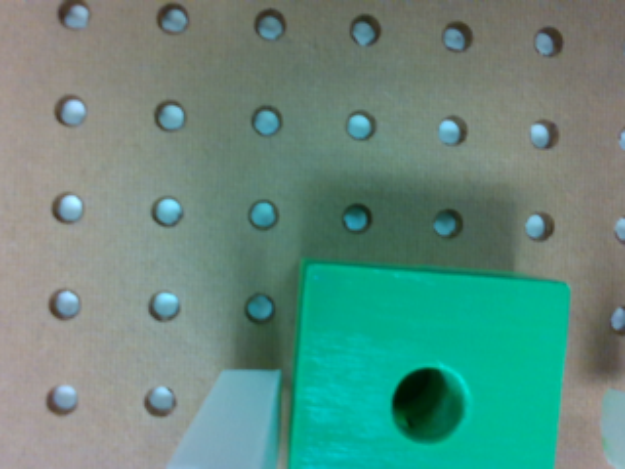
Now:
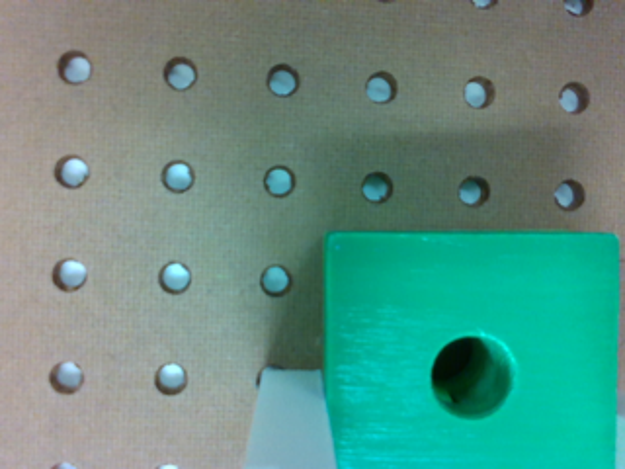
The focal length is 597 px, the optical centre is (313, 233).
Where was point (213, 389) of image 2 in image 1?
hidden
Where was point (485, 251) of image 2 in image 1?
on the gripper
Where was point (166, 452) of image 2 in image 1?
out of view
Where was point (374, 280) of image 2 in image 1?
on the gripper
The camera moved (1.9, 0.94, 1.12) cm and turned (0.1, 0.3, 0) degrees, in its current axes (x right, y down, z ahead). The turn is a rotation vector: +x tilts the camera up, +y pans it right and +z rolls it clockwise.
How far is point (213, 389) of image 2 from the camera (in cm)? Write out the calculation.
Match in image 1: hidden, so can't triangulate
Depth ≈ 15.0 cm
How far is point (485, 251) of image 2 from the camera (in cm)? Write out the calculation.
Match in image 1: it moves with the camera, so can't triangulate
Depth ≈ 4.2 cm
